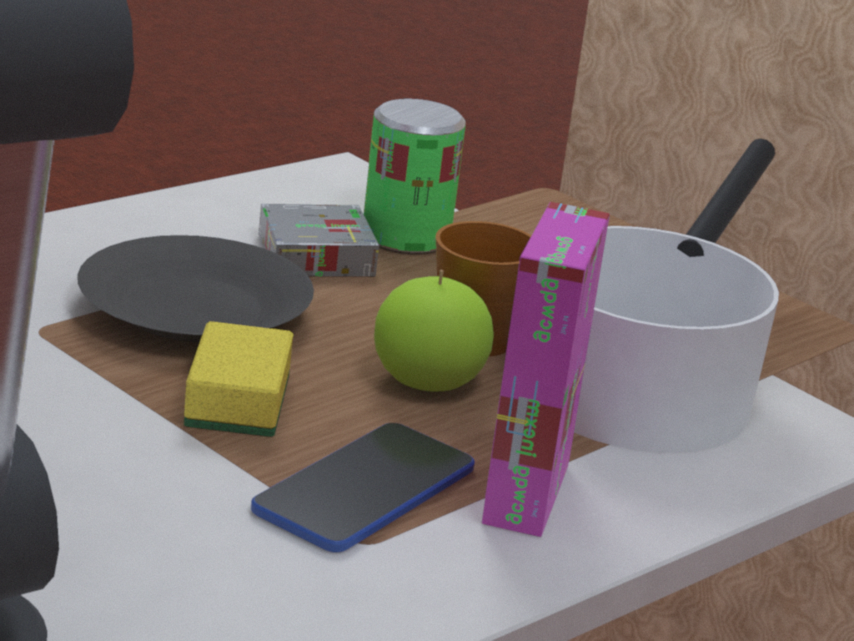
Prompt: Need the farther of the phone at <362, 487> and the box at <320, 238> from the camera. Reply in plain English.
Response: That would be the box.

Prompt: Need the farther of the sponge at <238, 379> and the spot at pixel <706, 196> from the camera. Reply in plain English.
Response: That would be the spot at pixel <706, 196>.

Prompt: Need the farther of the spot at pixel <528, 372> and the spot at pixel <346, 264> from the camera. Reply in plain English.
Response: That would be the spot at pixel <346, 264>.

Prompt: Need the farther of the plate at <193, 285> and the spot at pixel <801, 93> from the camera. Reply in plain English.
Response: That would be the spot at pixel <801, 93>.

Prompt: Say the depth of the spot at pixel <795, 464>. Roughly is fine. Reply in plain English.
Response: 1.3 m.

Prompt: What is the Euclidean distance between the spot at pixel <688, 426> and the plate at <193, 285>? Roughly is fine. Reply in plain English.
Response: 0.4 m

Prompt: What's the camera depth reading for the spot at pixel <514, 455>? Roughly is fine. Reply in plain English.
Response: It's about 1.2 m away.

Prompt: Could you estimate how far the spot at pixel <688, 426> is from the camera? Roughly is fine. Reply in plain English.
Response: Roughly 1.3 m from the viewpoint.

